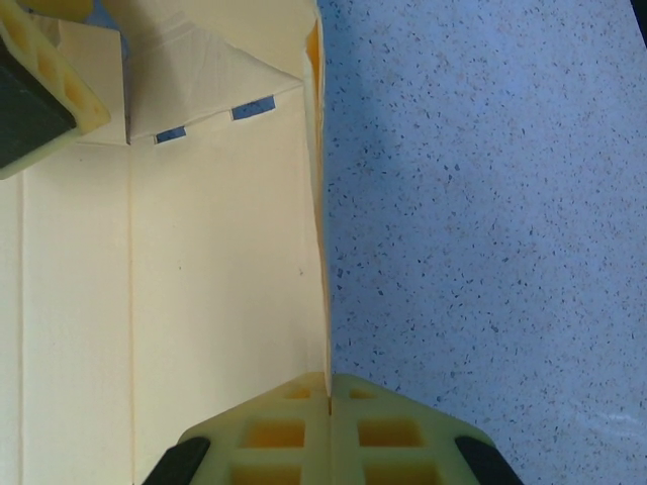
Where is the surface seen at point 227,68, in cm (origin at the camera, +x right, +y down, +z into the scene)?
(-4.3, -7.9, 17.5)

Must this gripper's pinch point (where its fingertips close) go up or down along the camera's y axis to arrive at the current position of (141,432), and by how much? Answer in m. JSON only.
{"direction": "down", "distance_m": 0.046}

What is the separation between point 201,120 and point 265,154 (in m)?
0.033

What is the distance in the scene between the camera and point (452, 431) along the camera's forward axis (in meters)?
0.064

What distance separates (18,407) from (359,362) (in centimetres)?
15.3

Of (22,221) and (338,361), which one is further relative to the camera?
(338,361)

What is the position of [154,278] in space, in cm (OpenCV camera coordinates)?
(-7.4, 1.4, 17.1)

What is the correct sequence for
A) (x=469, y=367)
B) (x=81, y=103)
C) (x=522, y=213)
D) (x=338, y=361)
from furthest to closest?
(x=522, y=213) → (x=469, y=367) → (x=338, y=361) → (x=81, y=103)

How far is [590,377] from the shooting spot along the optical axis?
0.987ft

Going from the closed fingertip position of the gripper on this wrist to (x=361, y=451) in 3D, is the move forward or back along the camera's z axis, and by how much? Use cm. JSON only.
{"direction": "back", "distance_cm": 3.3}

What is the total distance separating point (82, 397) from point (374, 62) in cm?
22.3

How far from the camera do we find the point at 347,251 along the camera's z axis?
0.711 ft

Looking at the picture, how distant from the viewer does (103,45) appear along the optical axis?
152mm

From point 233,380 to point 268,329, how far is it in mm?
27

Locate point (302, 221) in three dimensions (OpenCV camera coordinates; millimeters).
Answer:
(-9, -10, 167)

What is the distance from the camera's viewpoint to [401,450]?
5.9 centimetres

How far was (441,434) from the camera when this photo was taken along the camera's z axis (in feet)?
0.208

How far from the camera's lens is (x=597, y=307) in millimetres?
307

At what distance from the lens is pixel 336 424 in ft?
0.220

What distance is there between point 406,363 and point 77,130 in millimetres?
196

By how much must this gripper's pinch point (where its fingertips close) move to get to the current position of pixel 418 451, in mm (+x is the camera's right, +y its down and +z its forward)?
(13, -4, -34)

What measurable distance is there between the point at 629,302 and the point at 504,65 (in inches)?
8.68

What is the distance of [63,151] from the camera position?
161mm

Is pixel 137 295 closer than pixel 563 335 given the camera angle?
Yes

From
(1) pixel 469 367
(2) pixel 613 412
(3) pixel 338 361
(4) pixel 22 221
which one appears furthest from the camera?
(2) pixel 613 412

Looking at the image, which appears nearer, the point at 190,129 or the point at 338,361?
the point at 190,129

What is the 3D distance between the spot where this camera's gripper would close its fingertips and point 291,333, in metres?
0.076
